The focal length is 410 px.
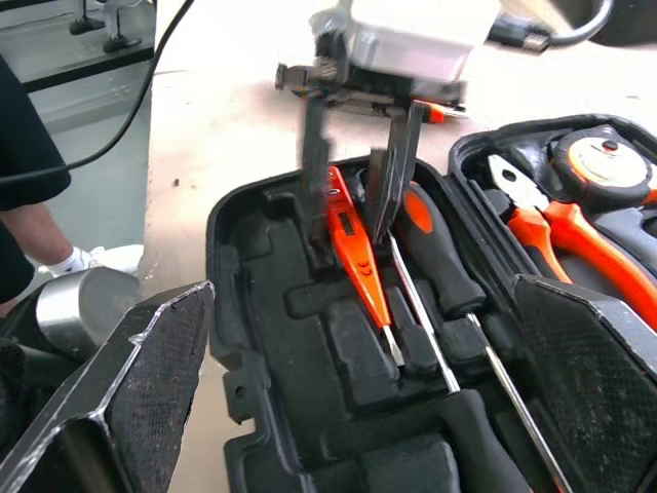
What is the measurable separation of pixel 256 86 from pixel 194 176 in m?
0.112

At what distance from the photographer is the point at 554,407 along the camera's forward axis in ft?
0.271

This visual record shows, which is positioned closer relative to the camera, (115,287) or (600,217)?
(600,217)

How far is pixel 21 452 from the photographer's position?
5.1 cm

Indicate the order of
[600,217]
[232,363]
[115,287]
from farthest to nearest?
[115,287], [600,217], [232,363]

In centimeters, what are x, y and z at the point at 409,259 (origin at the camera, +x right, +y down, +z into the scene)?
(4.5, 0.6, 20.6)

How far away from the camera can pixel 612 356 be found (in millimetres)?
65

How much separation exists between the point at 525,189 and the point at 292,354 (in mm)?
153

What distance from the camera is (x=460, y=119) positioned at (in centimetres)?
29.7

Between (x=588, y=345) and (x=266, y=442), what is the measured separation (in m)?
0.116

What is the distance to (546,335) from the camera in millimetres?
85

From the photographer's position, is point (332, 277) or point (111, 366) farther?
point (332, 277)

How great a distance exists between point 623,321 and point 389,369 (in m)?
0.113

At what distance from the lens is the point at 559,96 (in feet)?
1.008

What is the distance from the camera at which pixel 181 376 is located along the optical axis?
80 mm

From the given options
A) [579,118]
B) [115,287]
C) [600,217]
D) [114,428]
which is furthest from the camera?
[115,287]

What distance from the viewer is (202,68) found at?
1.213 feet

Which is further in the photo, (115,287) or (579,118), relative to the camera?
(115,287)

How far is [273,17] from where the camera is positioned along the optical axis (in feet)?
1.382

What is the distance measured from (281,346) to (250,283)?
0.040 m

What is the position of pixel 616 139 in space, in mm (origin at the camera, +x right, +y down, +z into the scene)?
(173, -63, 234)

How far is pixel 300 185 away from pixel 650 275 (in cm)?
17.5

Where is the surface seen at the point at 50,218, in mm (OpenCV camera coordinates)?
(-598, -63, 888)
